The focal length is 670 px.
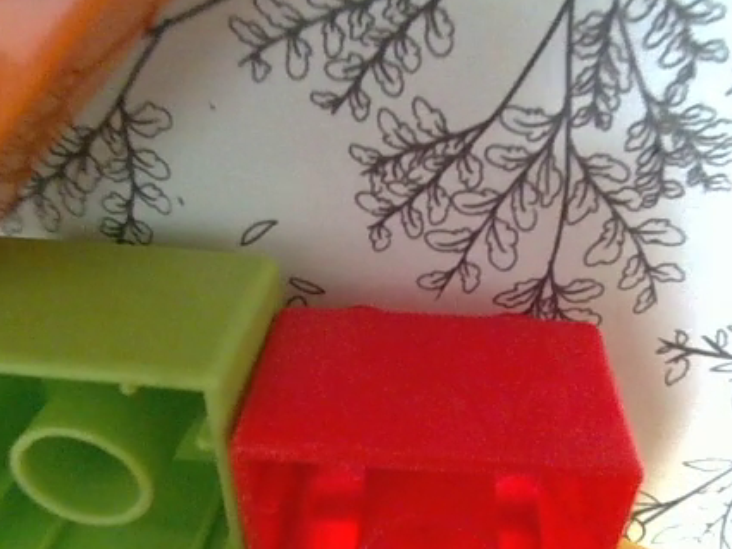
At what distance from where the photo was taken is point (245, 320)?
2.37 inches

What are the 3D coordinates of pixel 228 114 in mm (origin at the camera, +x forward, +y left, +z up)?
(65, 13, 15)

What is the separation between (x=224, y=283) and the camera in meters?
0.064

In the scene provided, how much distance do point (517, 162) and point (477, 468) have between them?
29mm

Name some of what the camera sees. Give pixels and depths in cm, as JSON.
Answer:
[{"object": "plain red brick", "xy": [429, 412], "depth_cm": 5.8}, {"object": "plain lime green brick", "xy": [59, 412], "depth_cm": 6.0}]

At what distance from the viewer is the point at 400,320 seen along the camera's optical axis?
0.069 m

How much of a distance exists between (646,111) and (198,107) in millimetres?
41

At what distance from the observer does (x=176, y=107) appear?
0.216ft

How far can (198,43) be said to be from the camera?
6.2cm

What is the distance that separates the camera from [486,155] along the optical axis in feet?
0.209

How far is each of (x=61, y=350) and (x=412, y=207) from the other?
0.034 metres

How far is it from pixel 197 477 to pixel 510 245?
0.131ft

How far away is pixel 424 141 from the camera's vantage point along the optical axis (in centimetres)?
6.4

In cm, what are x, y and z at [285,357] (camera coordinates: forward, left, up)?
(6.4, 0.8, -0.8)

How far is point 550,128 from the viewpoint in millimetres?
61
